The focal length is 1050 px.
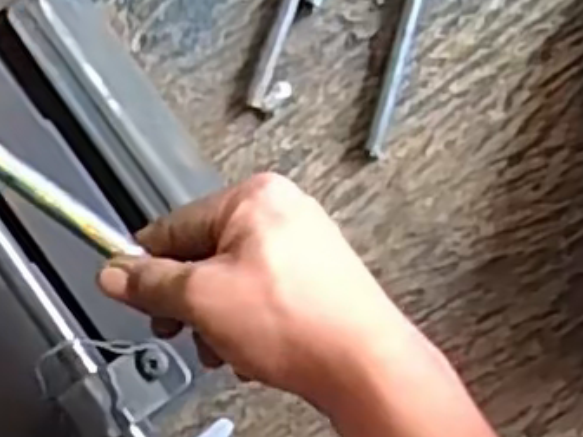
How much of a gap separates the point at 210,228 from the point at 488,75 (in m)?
0.27

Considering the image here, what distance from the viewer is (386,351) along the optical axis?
1.144ft

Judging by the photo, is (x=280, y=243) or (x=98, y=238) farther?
(x=98, y=238)

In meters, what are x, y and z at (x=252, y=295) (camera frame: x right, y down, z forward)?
(-0.014, 0.027, 0.368)

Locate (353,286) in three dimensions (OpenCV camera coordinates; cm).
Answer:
(2.2, 2.4, 37.1)

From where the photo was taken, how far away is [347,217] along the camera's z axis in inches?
24.67

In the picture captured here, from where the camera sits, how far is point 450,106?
0.61 meters

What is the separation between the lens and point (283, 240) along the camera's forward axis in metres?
0.38

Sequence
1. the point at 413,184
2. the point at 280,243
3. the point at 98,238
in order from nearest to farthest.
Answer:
the point at 280,243, the point at 98,238, the point at 413,184

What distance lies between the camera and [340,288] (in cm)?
36.8

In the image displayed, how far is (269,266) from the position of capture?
1.220 feet

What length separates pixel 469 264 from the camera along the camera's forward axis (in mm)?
613

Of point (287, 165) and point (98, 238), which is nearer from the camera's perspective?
point (98, 238)

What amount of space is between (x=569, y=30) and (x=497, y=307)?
0.17 m

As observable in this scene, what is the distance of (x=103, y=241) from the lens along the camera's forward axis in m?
0.42

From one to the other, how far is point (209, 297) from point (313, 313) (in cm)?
4.0

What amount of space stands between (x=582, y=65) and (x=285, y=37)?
172mm

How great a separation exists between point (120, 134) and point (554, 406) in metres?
0.29

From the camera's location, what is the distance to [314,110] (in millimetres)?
625

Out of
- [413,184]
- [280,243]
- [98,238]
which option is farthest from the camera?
[413,184]

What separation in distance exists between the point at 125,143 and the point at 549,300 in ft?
0.85

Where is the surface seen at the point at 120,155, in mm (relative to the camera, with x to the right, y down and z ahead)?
(-94, -35, 579)
